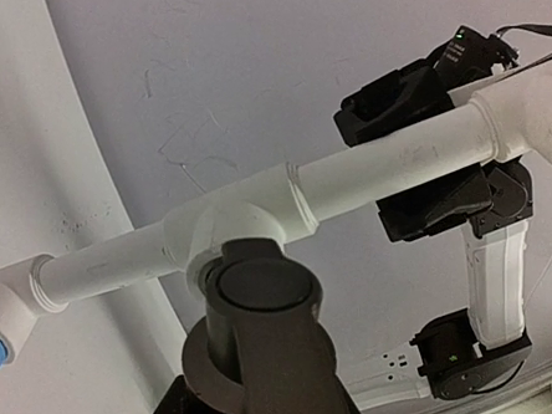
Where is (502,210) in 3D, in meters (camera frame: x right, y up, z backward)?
(0.190, -0.006, -0.322)

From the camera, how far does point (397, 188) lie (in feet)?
0.59

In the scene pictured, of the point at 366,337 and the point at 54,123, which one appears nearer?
the point at 54,123

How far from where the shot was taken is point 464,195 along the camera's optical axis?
0.766ft

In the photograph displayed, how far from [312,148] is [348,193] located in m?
0.46

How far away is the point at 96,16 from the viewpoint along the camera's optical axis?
0.61 meters

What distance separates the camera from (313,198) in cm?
17.7

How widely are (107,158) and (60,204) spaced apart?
0.18 m

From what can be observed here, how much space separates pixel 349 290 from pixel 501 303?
1.001ft

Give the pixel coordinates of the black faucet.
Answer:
(261,312)

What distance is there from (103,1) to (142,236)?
0.59 meters

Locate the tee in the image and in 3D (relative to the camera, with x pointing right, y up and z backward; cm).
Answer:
(234, 221), at (-1.6, -0.6, -16.3)

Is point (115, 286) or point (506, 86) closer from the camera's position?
point (506, 86)

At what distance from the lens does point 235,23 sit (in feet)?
1.95

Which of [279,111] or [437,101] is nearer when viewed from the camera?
[437,101]

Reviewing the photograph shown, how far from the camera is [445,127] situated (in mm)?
169

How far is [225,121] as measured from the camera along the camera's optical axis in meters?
0.63

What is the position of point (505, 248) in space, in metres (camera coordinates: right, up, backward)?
(0.214, -0.041, -0.356)

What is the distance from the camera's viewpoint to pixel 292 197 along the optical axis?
17.4 centimetres
